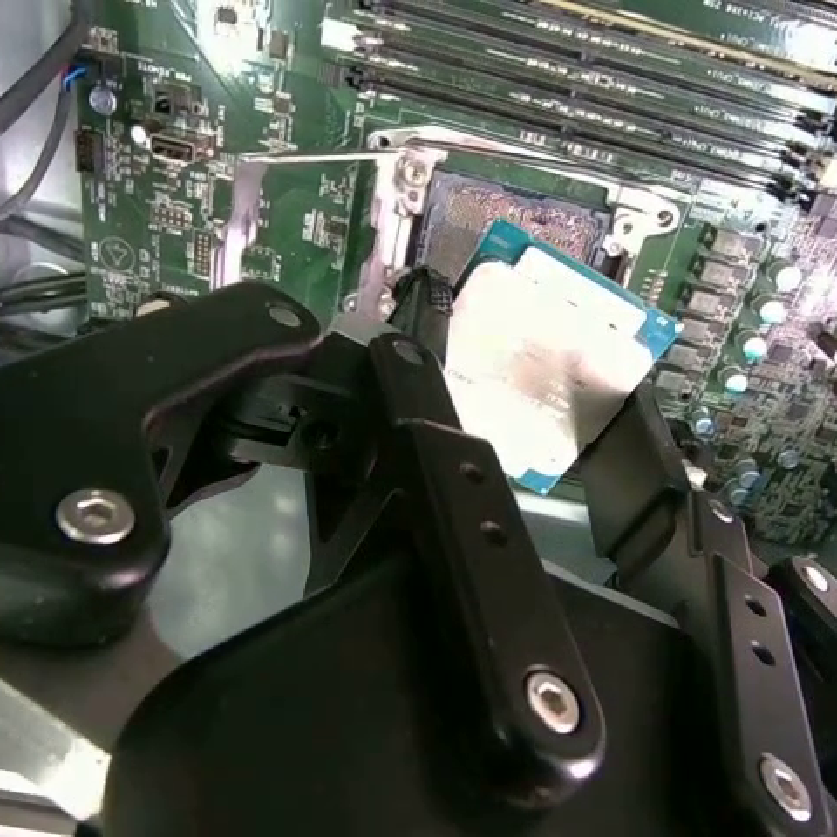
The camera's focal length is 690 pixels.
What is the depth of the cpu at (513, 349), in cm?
15.5
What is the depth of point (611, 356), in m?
0.147
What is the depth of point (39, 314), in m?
0.270
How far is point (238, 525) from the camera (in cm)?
23.3
